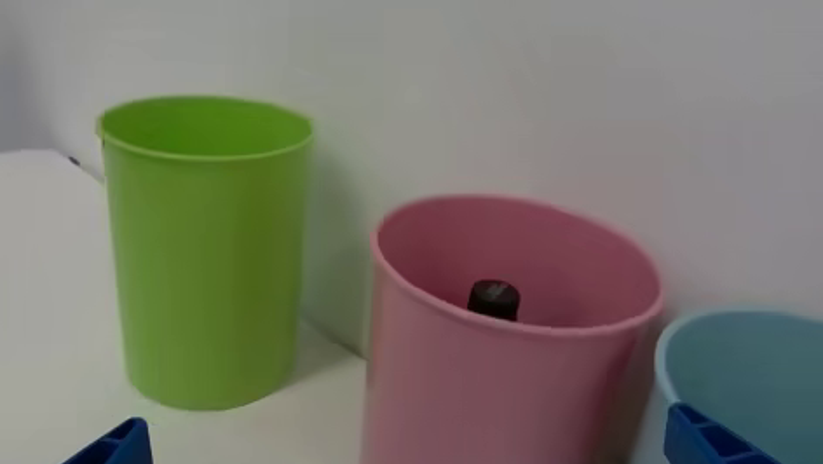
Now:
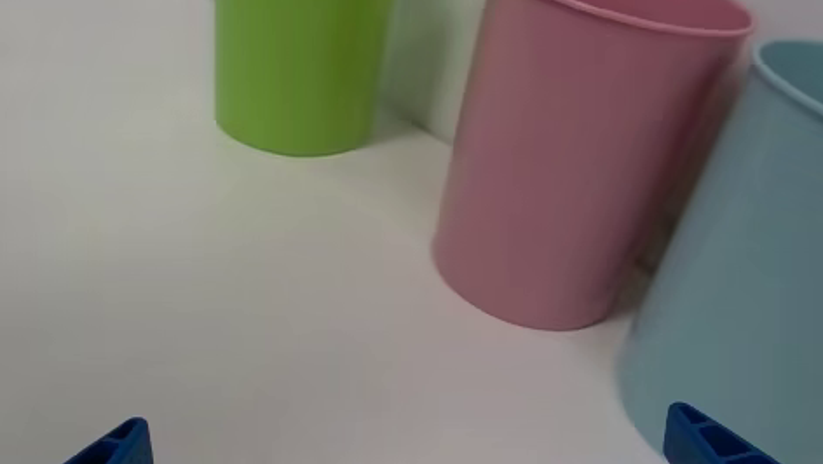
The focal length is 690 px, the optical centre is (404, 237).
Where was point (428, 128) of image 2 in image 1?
[359, 352]
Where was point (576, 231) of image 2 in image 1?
out of view
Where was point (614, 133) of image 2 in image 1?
[521, 436]
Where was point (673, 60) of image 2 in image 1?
[572, 362]
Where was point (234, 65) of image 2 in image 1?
[134, 324]
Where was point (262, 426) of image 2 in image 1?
out of view
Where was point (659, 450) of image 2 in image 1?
out of view
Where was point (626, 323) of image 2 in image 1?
out of view
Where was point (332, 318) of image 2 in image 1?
out of view
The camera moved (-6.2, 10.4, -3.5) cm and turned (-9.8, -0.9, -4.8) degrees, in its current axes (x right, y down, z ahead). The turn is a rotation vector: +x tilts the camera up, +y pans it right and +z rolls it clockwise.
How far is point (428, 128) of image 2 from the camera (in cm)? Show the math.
In image 1: (359, 352)
Lens distortion: small
Corrected for the turn = (359, 352) rotated by (9.8, 0.9, 4.8) degrees = (366, 229)
Shift in y = 229 - 128 = 101 px
Pixels from centre = 229 - 237 = -8 px
Depth = (focal length * move down - pixels from centre * move ahead) / shift = (690 * 10.4 - (-8) * (-3.5)) / 101 = (7176 - 28) / 101 = 7148 / 101 = 70.8 cm
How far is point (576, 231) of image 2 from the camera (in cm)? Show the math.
In image 1: out of view, so can't triangulate
Estimated depth: about 43.3 cm
